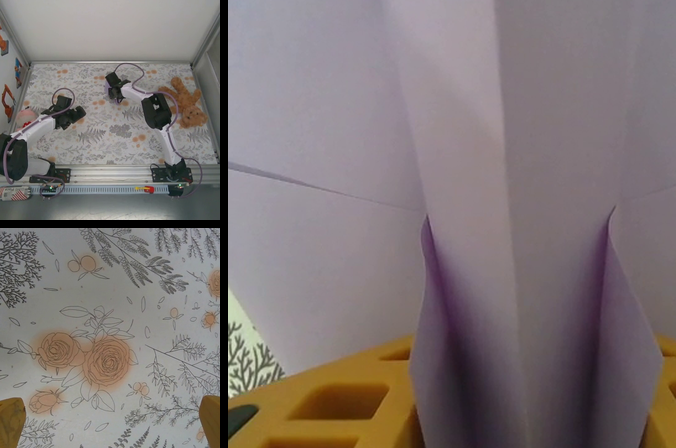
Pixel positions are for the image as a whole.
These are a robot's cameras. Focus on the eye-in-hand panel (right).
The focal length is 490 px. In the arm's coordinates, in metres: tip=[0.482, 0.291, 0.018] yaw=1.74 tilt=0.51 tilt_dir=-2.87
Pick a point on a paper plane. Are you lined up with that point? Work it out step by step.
Paper plane: pixel (537, 91)
Spot straight below the gripper: (528, 353)
Offset right in the image ≈ 0.002 m
Offset up in the image ≈ 0.047 m
Image right, in the arm's axes = (cos(yaw), sin(yaw)) = (cos(1.74), sin(1.74)) = (-0.168, 0.986)
Image up, in the arm's axes = (-sin(yaw), cos(yaw)) = (-0.986, -0.168)
Move = offset right × image right + offset up × image up = 0.002 × (-0.168, 0.986) + 0.047 × (-0.986, -0.168) = (-0.047, -0.006) m
Goal = tip + move = (0.482, 0.291) + (-0.047, -0.006) = (0.435, 0.285) m
Distance to move = √((-0.047)² + (-0.006)²) = 0.047 m
Lined up (within 0.02 m)? 0.047 ≥ 0.02, so no
